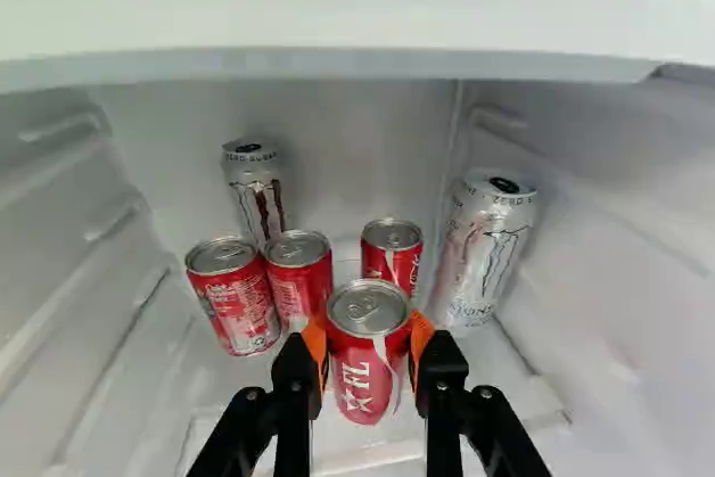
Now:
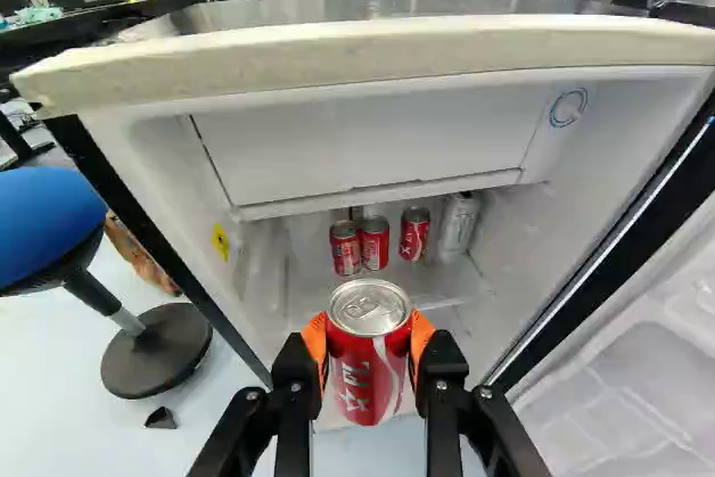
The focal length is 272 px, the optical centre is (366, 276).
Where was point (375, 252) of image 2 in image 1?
[296, 309]
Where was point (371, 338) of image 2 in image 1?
moved
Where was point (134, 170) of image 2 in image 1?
out of view
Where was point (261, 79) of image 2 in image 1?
out of view
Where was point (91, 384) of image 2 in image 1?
out of view
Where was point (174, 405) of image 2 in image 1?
out of view
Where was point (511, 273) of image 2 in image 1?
[635, 386]
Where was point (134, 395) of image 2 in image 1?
out of view
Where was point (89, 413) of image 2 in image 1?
out of view
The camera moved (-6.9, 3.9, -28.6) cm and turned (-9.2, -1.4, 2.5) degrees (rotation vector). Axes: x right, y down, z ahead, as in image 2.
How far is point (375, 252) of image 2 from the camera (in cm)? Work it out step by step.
Same point in image 1: (296, 309)
Lens distortion: small
With the camera's turn undone = (296, 309) rotated by (9.2, 1.4, -2.5) degrees = (304, 268)
Disparity in x = 304 - 375 = -71 px
Pixels from centre = 304 - 366 = -62 px
Depth = (focal length × move right - pixels from centre × move ahead) / disparity = (272 × (-6.9) - (-62) × (-28.6)) / (-71) = (-1876.8 - 1773.2) / (-71) = -3650 / (-71) = 51.4 cm
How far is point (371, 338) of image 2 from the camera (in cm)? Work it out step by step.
Same point in image 1: it moved, so can't triangulate
Depth ≈ 16.0 cm
